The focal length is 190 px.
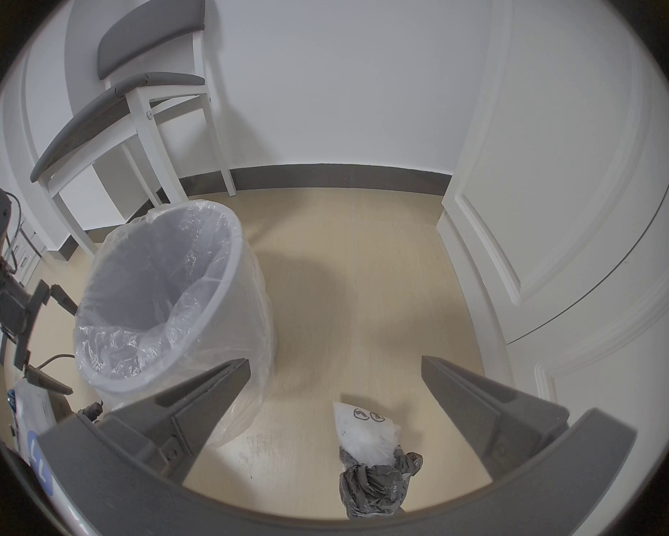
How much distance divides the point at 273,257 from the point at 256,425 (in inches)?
14.41

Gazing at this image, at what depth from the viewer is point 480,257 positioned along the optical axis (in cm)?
32.1

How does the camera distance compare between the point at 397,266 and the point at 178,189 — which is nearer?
the point at 178,189

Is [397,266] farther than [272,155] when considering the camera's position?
No

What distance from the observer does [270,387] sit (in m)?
0.282

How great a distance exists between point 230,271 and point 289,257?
1.089 feet

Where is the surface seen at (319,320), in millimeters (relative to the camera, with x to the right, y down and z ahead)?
(-30, 104, 363)

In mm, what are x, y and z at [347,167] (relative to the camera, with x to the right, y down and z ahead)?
(47, -354, 615)

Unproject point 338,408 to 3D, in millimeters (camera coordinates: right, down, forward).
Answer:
(6, 208, 238)

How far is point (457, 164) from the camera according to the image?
1.243 ft

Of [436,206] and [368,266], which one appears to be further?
[436,206]

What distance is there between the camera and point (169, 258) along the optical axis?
21.5 cm

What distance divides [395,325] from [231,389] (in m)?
0.341

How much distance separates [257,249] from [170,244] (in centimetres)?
27.4

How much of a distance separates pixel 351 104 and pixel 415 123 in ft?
0.687

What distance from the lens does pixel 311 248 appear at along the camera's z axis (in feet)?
1.586

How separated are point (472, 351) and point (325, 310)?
12.75 inches

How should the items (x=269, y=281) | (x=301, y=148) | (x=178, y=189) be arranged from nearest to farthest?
(x=178, y=189), (x=269, y=281), (x=301, y=148)

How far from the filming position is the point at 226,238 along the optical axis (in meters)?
0.173

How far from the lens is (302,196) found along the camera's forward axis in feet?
2.092

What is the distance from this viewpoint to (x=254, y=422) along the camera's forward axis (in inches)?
9.53

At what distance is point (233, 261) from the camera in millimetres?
139

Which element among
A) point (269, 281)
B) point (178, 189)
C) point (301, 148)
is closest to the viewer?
point (178, 189)
